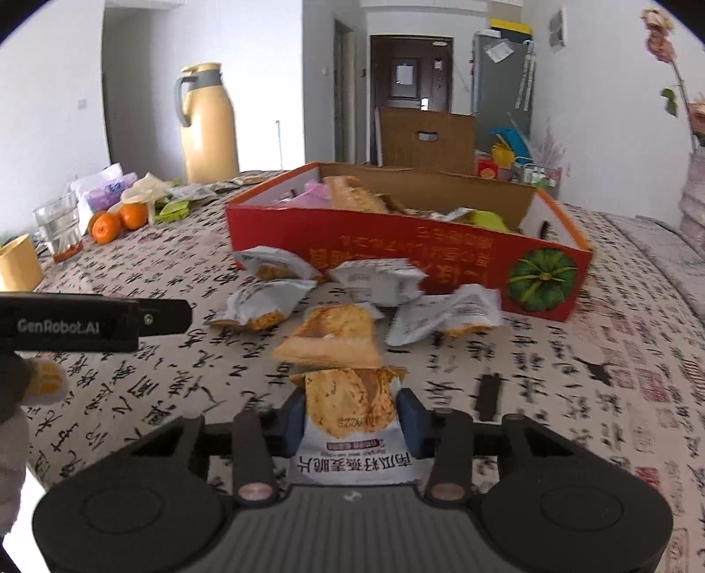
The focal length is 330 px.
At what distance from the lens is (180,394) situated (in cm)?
18.5

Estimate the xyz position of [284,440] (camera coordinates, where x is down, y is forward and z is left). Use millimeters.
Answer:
(35, 89, 20)

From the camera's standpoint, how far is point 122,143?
288.6 cm

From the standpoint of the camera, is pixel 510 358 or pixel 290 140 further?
pixel 290 140

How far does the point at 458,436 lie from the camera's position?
0.255 ft

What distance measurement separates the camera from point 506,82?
211.8 cm

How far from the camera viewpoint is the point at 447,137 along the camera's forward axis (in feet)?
3.585

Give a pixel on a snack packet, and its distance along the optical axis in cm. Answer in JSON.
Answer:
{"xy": [348, 414], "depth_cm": 12.5}

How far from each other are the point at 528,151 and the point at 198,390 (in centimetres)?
268.3

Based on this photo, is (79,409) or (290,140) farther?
(290,140)

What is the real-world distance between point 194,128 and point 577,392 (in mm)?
812

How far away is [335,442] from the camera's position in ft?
0.379

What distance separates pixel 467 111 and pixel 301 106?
265.1 cm

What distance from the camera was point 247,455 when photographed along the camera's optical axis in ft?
0.225

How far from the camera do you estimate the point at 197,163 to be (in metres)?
0.637

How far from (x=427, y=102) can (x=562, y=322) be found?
4.761 metres

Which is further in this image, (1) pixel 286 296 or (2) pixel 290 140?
(2) pixel 290 140

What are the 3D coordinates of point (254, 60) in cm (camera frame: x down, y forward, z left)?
(-228.4, 213.7, 88.0)
